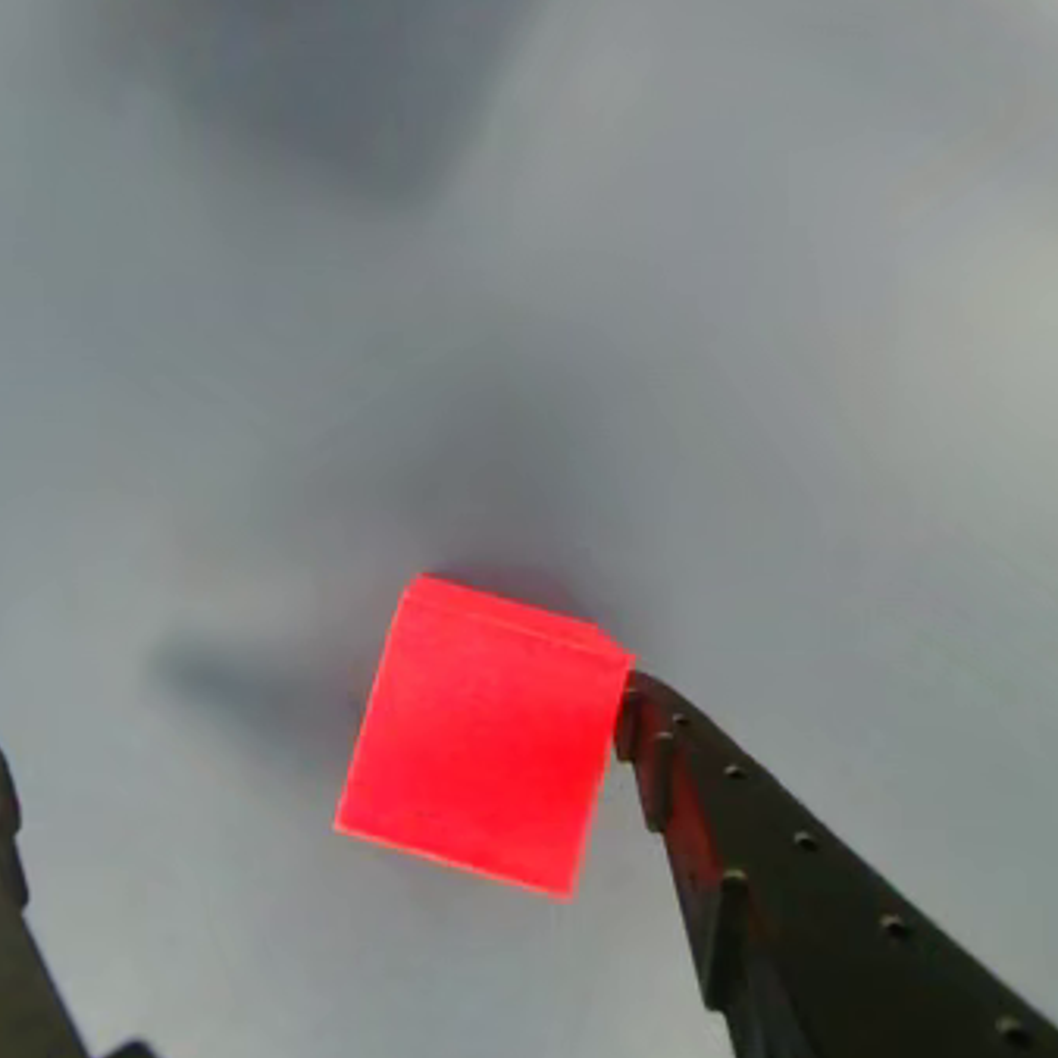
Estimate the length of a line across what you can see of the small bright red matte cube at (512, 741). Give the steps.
Actual size ≈ 3.6 cm
Edges: (372, 701), (603, 768)
Size in pixels = √((603 − 372)² + (768 − 701)²) = 241 px
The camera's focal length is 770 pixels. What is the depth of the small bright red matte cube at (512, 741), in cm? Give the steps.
Distance from the camera = focal length × actual size / size in pixels = 770 × 3.6 / 241 = 11.5 cm
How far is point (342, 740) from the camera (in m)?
0.151
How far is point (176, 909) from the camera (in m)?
0.150
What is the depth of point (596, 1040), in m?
0.150
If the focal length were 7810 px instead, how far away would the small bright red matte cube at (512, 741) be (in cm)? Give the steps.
Distance from the camera = focal length × actual size / size in pixels = 7810 × 3.6 / 241 = 116.7 cm
